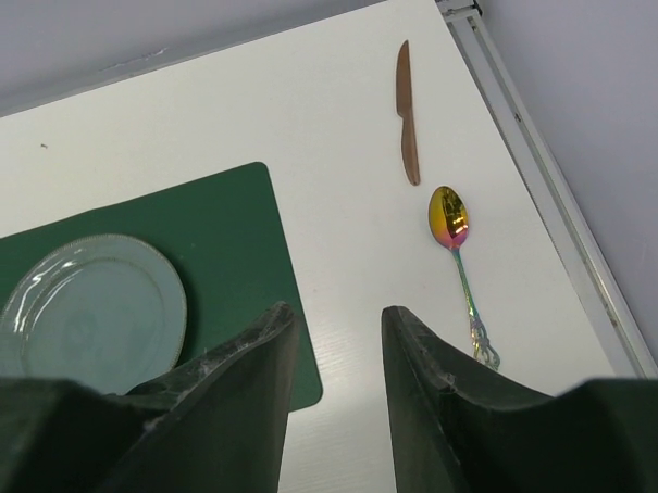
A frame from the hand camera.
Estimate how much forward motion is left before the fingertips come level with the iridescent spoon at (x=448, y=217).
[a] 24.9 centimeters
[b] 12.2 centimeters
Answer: [a]
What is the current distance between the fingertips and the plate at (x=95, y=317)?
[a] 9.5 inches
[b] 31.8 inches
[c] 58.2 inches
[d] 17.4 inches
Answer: [d]
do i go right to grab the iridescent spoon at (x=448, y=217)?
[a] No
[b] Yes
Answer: [b]
